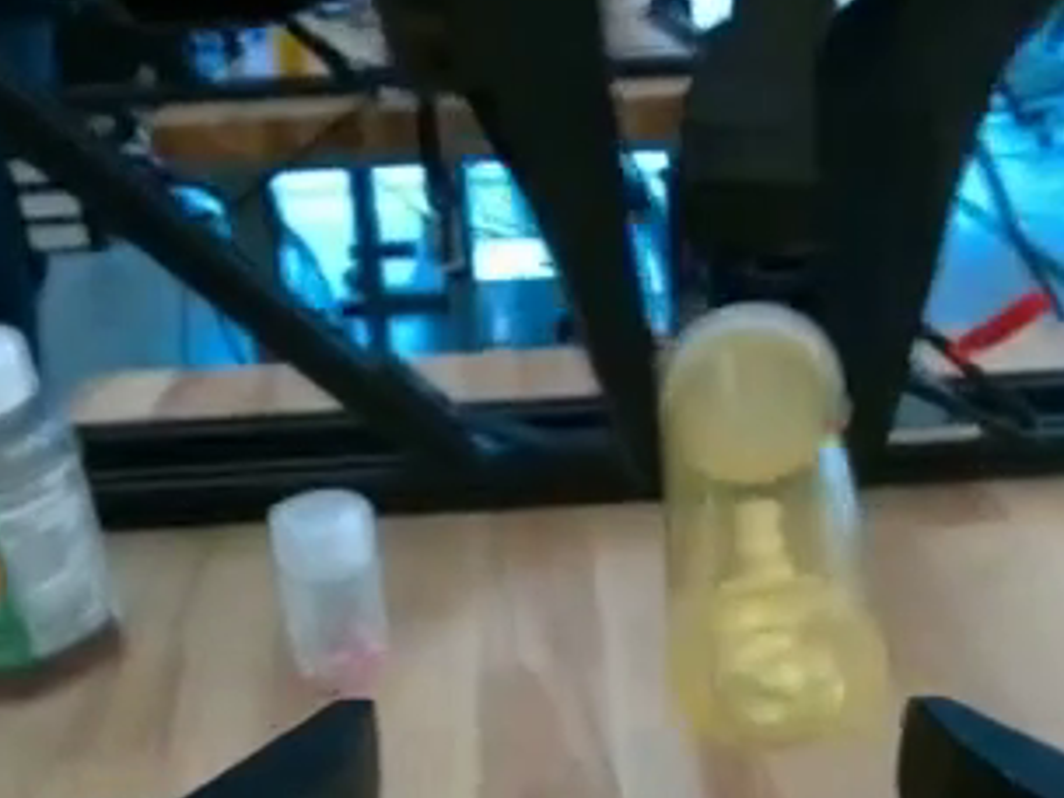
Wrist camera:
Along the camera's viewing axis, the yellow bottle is 0.126 m out.
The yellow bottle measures 0.024 m across.
